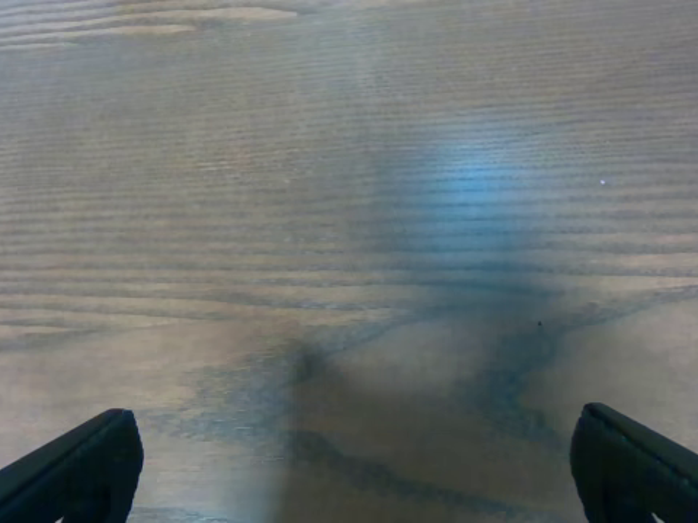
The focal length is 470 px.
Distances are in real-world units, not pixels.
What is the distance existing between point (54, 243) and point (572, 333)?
9.15 inches

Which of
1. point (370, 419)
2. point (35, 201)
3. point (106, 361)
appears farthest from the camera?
point (35, 201)

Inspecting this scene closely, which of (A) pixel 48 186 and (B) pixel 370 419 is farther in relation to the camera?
(A) pixel 48 186

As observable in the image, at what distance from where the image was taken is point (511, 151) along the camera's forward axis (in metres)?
0.214

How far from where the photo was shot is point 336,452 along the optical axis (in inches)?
6.66

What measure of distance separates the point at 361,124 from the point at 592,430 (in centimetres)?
17.9

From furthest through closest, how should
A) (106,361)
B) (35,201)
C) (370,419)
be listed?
(35,201), (106,361), (370,419)

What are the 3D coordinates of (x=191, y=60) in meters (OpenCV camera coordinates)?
(-0.089, -0.114, 0.266)

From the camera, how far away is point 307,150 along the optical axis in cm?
22.9

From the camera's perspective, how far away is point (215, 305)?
200 millimetres

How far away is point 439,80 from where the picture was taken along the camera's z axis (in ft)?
0.779

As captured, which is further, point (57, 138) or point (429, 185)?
point (57, 138)

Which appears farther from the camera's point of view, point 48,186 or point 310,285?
point 48,186

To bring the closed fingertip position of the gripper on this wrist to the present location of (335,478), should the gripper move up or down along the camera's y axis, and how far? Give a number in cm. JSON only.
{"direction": "down", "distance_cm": 4.3}

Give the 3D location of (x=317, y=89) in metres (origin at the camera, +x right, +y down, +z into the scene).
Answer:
(-0.016, -0.090, 0.245)

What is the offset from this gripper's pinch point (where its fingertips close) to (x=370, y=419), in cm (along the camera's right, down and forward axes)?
(0.9, 2.4, 7.8)

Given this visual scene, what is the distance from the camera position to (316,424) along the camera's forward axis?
0.571 feet

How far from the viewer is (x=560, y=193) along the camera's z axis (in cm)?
20.2

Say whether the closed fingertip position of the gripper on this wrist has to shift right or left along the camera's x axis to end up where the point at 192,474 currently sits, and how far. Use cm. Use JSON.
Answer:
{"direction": "left", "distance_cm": 5.6}

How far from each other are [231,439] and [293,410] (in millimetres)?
25

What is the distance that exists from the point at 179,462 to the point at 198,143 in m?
0.151

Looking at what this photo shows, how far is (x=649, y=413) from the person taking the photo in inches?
6.37

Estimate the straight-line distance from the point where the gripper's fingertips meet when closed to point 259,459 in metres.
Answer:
0.091

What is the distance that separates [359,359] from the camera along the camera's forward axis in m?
0.182

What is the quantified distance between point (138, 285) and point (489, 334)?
0.150 metres

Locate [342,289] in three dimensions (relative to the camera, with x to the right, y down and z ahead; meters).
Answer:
(-0.003, 0.012, 0.195)

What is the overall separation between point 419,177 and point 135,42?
0.195 meters
